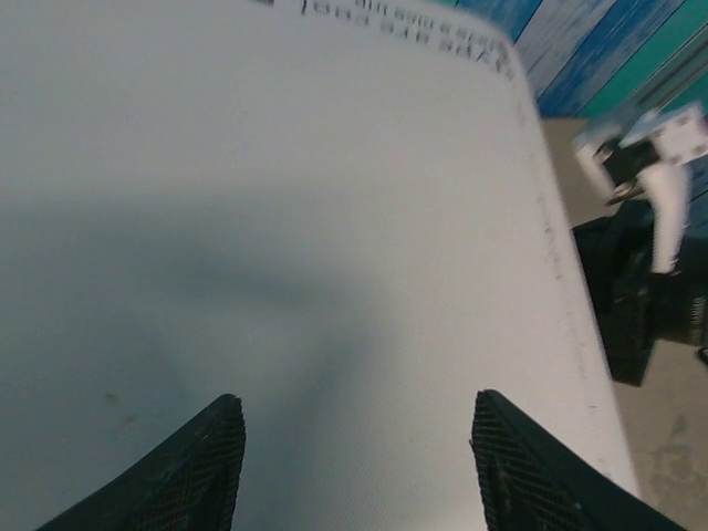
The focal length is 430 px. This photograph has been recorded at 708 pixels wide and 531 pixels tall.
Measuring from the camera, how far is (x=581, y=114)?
62.0cm

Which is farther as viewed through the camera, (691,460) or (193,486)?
(691,460)

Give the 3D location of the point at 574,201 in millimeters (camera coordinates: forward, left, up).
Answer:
(525, -267, 79)

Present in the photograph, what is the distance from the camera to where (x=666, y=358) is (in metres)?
0.454

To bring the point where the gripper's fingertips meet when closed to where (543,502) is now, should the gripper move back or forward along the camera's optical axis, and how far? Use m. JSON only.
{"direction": "back", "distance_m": 0.034}

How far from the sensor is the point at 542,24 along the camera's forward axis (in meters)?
0.456

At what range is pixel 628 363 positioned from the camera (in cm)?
21.6

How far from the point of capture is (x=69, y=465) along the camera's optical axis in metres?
0.099

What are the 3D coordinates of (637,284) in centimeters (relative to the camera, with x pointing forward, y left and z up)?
(20.3, -13.4, -0.9)

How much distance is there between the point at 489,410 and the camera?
8.4cm

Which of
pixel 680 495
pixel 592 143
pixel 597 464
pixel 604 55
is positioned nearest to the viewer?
pixel 597 464

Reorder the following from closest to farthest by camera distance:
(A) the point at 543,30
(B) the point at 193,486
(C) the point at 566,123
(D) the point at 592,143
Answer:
(B) the point at 193,486, (D) the point at 592,143, (A) the point at 543,30, (C) the point at 566,123

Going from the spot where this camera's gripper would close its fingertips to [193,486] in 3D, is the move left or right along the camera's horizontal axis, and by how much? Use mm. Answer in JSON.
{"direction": "left", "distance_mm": 27}

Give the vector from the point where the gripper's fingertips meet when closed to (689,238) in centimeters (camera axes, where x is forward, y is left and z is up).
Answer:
(12.6, -17.2, 4.8)

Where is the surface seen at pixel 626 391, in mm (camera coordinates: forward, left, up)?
(421, -266, -123)

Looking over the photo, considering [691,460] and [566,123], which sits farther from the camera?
[566,123]

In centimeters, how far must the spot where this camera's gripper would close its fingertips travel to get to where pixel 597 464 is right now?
10.7

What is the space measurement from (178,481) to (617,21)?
0.608 meters

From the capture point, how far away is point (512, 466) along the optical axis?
0.073 m

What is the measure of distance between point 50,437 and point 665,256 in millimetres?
256

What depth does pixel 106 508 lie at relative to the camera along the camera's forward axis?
54 millimetres

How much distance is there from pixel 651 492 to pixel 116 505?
0.470 m

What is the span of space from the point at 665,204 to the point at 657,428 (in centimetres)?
31.6

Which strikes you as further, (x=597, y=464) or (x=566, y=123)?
(x=566, y=123)

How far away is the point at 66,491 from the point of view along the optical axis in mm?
97

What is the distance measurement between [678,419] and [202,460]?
50.8cm

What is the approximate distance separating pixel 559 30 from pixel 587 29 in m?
0.039
